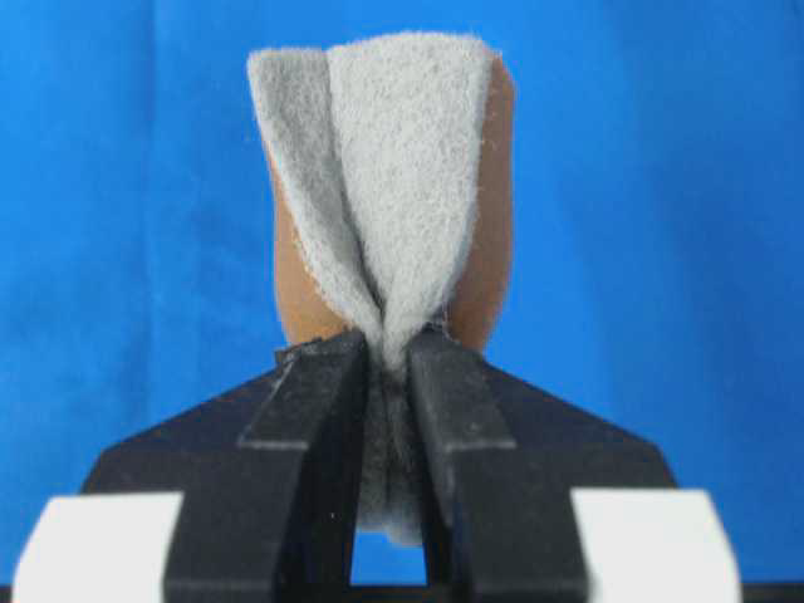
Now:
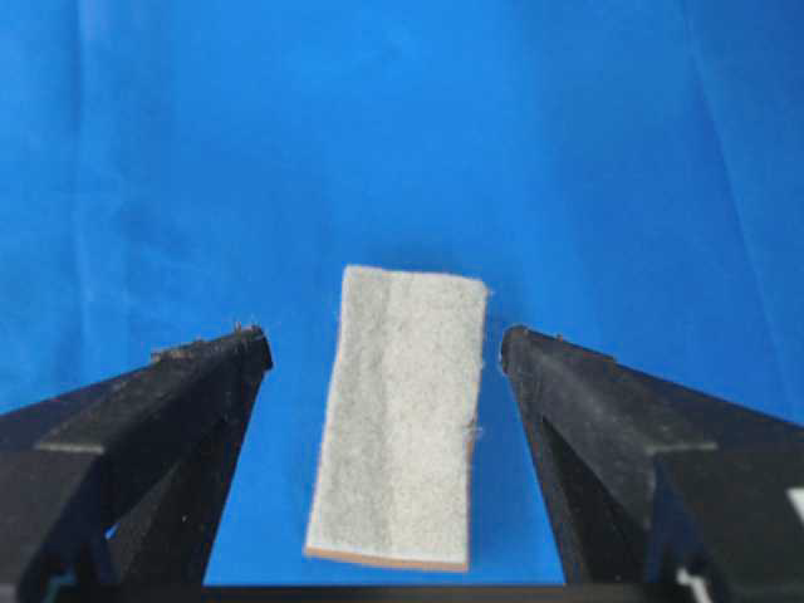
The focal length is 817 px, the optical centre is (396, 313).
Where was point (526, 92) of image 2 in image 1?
[622, 97]
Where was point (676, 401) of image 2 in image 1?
on the gripper
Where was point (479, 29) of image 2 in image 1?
[570, 32]
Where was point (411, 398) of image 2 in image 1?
hidden
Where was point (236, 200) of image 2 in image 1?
hidden
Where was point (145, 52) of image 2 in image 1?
[220, 53]
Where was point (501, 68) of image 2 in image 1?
[595, 72]
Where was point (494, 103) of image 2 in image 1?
[587, 108]
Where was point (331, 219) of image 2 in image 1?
hidden
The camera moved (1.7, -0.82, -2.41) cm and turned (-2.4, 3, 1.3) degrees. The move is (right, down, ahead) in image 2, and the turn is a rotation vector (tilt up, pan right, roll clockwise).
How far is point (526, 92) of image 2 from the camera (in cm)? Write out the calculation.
Match in image 1: (622, 97)
Lens distortion: small
Corrected for the turn = (622, 97) rotated by (2.4, -3, -1.3) degrees = (574, 58)
Parallax in x = 574 - 526 = 48 px
Pixels from centre = 574 - 396 = 178 px
Depth = (focal length × move right - pixels from centre × move ahead) / parallax = (817 × 1.7 - 178 × (-2.41)) / 48 = (1388.9 - (-428.98)) / 48 = 1817.88 / 48 = 37.9 cm
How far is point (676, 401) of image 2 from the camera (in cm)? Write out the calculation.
Match in image 1: it moves with the camera, so can't triangulate
Depth by eye ≈ 9.9 cm
